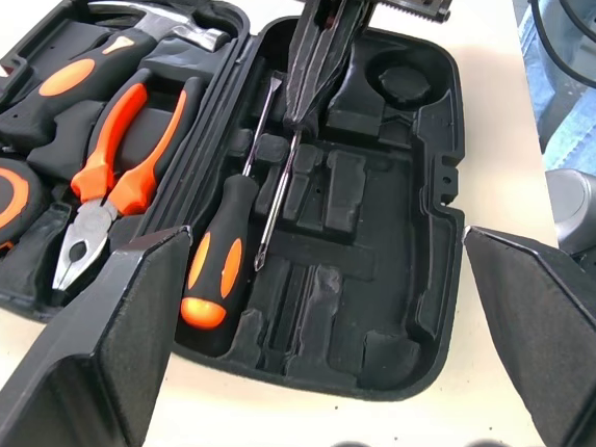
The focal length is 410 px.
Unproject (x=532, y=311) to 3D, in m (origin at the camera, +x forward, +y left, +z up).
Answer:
(0.075, -0.043, -0.016)

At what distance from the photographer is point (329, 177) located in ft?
0.762

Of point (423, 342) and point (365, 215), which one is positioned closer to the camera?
point (423, 342)

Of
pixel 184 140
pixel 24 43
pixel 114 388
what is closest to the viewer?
pixel 114 388

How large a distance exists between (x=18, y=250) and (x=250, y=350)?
0.414 feet

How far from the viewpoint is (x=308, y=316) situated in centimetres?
18.9

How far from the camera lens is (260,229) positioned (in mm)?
222

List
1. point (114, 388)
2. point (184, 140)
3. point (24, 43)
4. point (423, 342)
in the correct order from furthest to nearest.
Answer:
point (24, 43) > point (184, 140) > point (423, 342) > point (114, 388)

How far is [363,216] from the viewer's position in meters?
0.238

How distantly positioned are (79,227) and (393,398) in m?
0.170

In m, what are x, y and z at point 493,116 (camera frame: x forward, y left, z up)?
(0.294, -0.141, 0.077)

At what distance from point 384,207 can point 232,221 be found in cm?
9.0

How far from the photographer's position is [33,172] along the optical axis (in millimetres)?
219

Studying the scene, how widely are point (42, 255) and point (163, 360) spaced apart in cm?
15.3

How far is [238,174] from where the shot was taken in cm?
23.8

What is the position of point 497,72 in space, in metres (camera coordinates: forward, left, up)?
(0.319, -0.157, 0.119)

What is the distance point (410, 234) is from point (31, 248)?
198 mm

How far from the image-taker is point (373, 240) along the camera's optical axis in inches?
9.10

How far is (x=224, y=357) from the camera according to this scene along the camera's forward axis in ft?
0.584

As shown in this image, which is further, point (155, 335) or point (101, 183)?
point (101, 183)

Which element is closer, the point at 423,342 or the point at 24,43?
the point at 423,342

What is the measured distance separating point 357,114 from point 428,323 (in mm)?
133

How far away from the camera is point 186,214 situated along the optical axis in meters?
0.208
